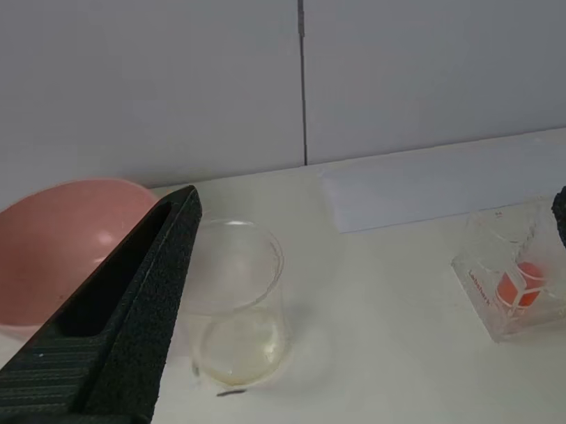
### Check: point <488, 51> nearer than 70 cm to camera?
Yep.

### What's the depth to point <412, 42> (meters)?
Estimated at 0.44 m.

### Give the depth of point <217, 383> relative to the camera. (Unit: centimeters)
The depth is 36 cm.

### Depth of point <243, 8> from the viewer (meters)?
I'd estimate 0.40 m.

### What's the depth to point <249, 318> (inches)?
It's roughly 11 in from the lens.

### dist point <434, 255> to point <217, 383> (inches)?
It's about 9 in.

